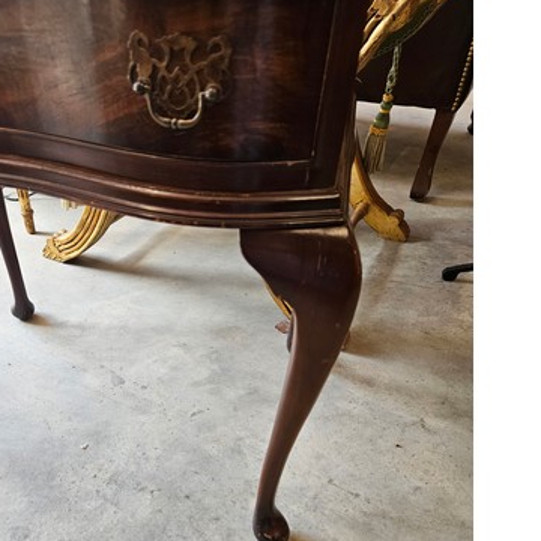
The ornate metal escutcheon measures 0.09 meters across.
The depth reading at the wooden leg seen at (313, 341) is 0.73 meters.
